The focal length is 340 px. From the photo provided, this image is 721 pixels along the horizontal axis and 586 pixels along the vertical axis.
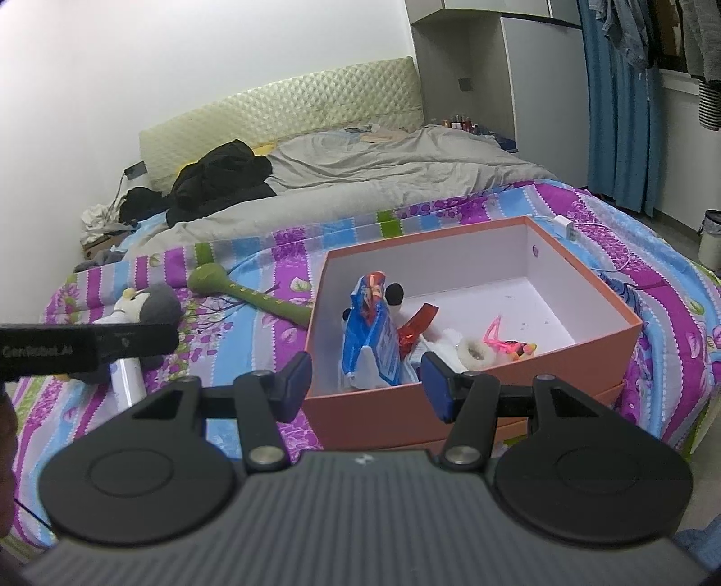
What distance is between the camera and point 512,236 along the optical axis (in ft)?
1.696

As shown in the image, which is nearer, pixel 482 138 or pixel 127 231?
pixel 482 138

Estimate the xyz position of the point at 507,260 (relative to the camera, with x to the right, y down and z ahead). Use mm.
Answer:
(244, -34, 538)

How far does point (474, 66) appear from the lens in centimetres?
182.4

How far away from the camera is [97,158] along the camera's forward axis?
166.4cm

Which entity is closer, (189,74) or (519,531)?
(519,531)

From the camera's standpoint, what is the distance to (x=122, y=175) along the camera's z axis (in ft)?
5.826

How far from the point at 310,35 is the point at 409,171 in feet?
4.809

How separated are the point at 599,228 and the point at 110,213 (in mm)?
2296

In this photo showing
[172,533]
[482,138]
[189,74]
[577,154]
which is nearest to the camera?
[172,533]

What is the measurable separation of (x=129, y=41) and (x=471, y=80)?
2386mm

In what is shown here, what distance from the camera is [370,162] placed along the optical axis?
1.100 meters

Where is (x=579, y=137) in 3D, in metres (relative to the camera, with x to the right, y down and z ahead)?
(1.498, -0.996, 1.827)

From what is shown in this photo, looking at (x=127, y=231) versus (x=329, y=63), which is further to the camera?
(x=329, y=63)

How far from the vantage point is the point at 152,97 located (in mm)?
1615

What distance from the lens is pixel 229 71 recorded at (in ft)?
5.499

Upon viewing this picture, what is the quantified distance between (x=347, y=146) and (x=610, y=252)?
1.003 metres

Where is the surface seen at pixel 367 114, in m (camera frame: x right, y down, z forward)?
(0.014, -1.024, 1.893)

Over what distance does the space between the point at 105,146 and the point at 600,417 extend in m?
2.611

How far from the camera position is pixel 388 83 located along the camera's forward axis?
1.835 metres

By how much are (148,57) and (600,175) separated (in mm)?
3228

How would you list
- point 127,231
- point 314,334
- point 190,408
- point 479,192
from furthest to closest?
point 127,231, point 479,192, point 314,334, point 190,408

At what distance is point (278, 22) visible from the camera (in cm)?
158.6
